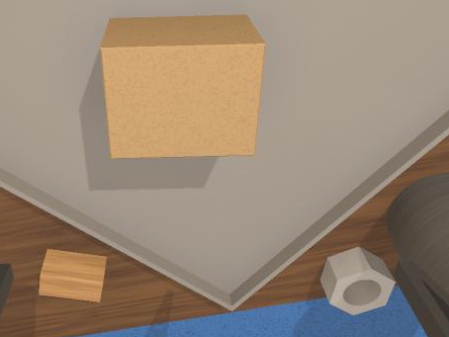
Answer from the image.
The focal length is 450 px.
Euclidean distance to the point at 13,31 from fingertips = 6.4 inches
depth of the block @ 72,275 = 11.4 inches
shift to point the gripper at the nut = 4.5 inches right and 5.2 inches down
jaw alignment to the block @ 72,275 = 2.7 inches left and 5.2 inches down
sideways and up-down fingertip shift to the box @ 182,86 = 0.1 inches left and 0.5 inches up
